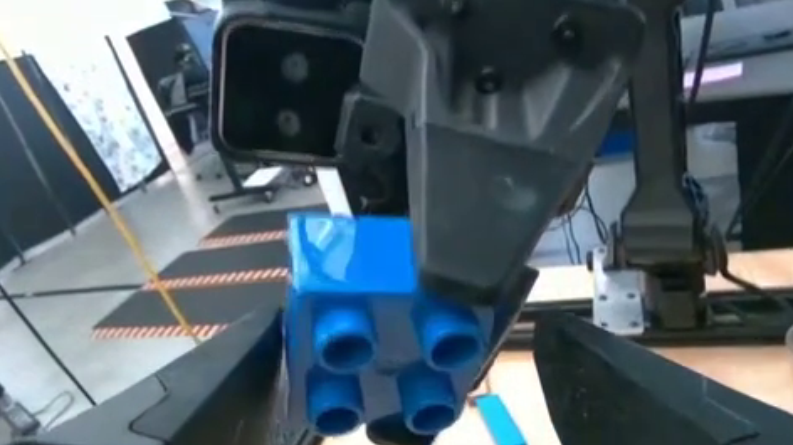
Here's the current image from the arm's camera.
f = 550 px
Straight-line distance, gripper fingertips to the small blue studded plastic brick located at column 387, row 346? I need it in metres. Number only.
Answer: 0.027
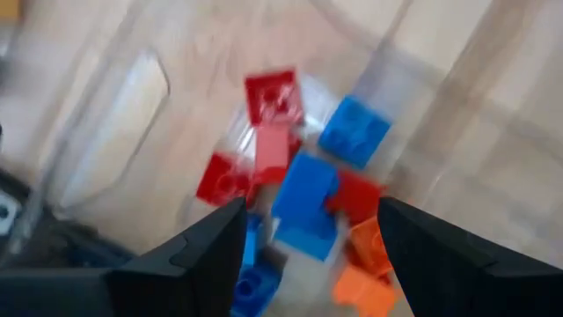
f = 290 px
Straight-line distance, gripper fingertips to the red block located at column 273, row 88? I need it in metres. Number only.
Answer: 0.085
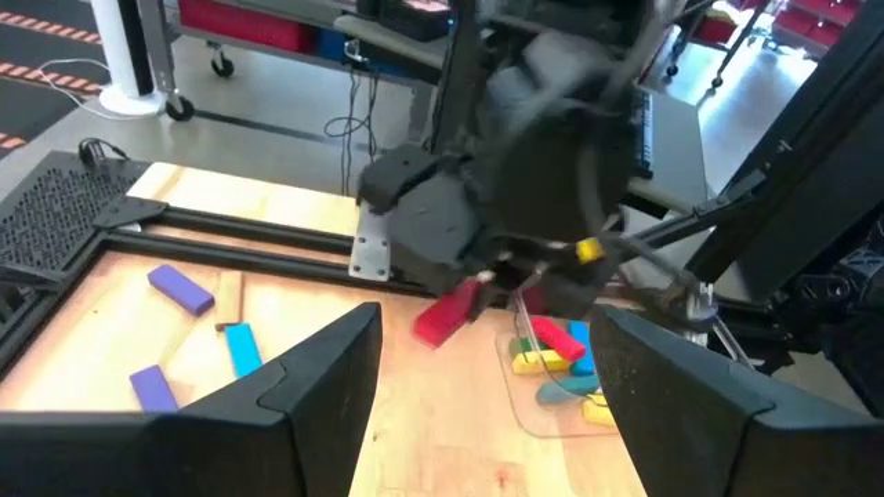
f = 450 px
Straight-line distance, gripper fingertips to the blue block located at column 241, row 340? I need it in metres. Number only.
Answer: 0.426
